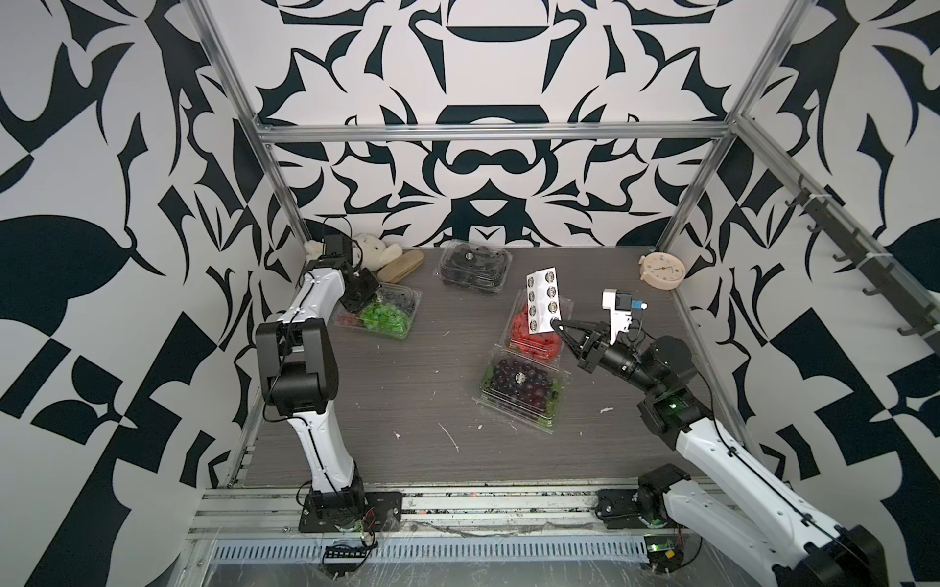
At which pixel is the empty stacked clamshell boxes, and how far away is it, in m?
(464, 261), 1.090 m
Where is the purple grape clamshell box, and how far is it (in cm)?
(531, 392), 84.2 cm
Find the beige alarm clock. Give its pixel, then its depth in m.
(659, 270), 1.139 m
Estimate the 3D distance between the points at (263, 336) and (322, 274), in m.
0.179
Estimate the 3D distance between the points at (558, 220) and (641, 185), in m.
0.256
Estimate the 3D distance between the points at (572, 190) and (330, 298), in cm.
77.6
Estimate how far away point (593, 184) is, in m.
1.101
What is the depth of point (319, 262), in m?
0.729
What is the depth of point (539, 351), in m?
0.901
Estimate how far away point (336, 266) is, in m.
0.699
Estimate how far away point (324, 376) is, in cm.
53.1
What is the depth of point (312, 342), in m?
0.524
